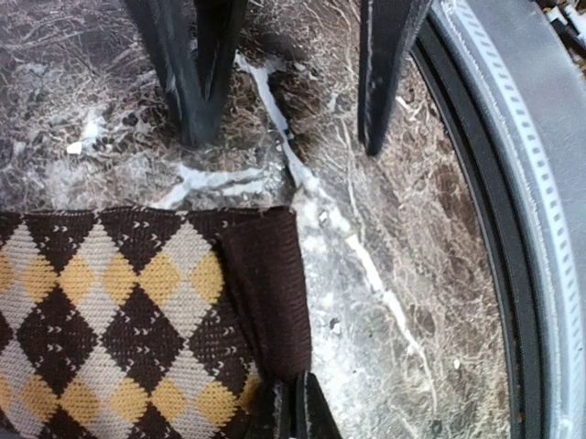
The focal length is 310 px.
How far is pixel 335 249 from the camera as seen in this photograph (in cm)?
11.6

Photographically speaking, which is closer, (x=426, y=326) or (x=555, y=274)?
(x=426, y=326)

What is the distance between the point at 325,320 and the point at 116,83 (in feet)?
0.392

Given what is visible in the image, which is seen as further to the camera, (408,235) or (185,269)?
(408,235)

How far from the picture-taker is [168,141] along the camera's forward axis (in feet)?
0.341

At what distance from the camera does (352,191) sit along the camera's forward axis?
0.405 ft

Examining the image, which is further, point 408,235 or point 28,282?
point 408,235

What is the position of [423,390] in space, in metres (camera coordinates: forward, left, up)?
(0.115, -0.061, -0.075)

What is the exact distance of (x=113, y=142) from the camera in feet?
0.319

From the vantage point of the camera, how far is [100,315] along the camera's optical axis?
3.15 inches

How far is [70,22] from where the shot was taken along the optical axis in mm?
99

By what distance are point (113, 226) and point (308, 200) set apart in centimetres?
6.9

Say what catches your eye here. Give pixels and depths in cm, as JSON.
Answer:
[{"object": "diamond-checked sock", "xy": [119, 312], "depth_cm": 8.2}]

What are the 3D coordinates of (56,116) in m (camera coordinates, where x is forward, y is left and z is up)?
(0.092, 0.086, 0.039)

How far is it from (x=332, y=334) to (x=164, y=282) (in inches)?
2.42

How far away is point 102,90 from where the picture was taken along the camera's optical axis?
99mm

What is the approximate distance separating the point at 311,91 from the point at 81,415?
0.491ft

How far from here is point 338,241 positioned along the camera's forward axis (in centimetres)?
11.7
